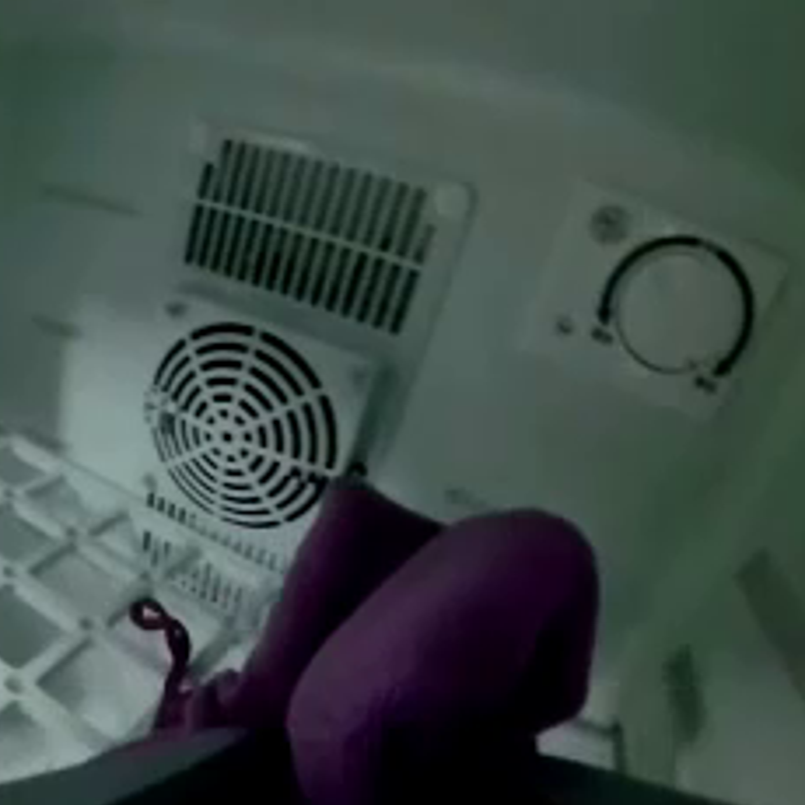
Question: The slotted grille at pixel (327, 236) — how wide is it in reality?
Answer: That'd be about 4.5 centimeters.

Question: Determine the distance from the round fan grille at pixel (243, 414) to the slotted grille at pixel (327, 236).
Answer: Approximately 6.7 centimeters.

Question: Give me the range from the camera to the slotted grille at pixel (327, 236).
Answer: The slotted grille at pixel (327, 236) sits about 15.5 centimeters away.

